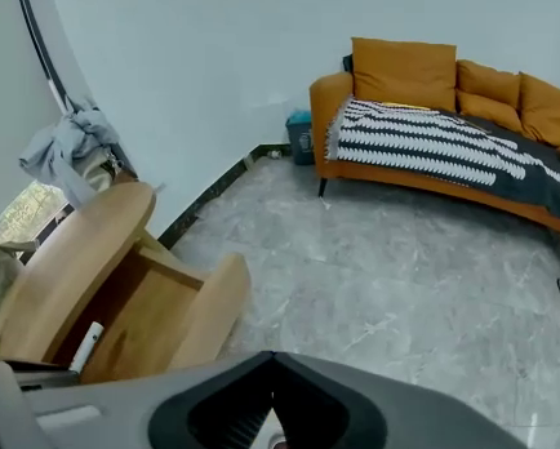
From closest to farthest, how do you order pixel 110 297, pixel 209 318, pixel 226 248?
1. pixel 209 318
2. pixel 110 297
3. pixel 226 248

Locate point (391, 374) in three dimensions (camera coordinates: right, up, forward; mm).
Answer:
(302, -385, 383)

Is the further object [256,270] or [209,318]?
[256,270]

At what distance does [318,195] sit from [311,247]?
36.5cm

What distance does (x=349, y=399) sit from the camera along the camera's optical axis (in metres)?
0.05

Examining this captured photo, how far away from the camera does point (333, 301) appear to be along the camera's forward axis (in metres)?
0.58

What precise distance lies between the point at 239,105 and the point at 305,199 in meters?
0.80

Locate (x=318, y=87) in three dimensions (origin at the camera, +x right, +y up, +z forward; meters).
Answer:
(0.135, 0.492, 0.637)

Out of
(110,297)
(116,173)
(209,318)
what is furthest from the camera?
(116,173)

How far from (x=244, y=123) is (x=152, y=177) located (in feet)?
2.56

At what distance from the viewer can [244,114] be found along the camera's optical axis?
4.226 feet

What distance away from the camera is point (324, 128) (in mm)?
706

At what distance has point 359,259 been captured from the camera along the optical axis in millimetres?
683

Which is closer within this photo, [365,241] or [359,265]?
[359,265]

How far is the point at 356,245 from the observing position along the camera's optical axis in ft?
2.41

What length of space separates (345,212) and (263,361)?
87.7cm

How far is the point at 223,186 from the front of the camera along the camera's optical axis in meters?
1.22

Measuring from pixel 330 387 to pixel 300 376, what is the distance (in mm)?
16

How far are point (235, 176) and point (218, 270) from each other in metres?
1.17

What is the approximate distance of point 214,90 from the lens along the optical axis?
100.7cm

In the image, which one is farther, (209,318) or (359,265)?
(359,265)

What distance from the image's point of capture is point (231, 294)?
0.25 meters

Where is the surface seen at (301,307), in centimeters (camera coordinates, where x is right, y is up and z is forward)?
(6.9, -26.2, 58.0)
